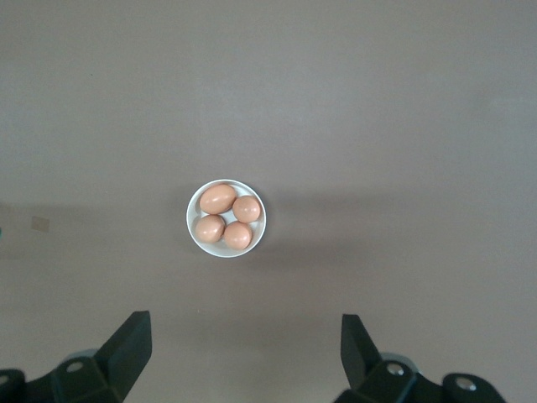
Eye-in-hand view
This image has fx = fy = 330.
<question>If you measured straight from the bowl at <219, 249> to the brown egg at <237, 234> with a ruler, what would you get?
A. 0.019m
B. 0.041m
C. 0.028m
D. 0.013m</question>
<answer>B.</answer>
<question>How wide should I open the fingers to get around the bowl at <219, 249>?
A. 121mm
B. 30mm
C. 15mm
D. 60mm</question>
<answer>A.</answer>
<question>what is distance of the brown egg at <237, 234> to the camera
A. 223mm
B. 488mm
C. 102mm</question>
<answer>B.</answer>
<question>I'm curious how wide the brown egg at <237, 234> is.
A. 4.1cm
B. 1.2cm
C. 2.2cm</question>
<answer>A.</answer>
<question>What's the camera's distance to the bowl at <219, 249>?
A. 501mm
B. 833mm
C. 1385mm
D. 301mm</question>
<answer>A.</answer>
